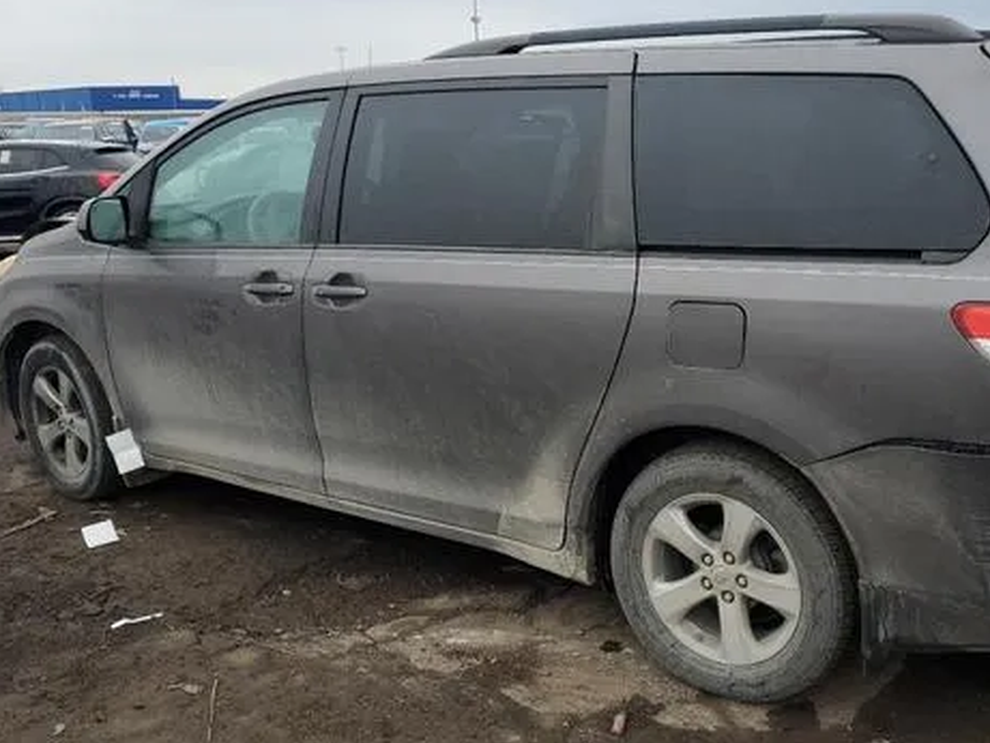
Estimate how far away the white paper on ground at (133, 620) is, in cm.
390.8
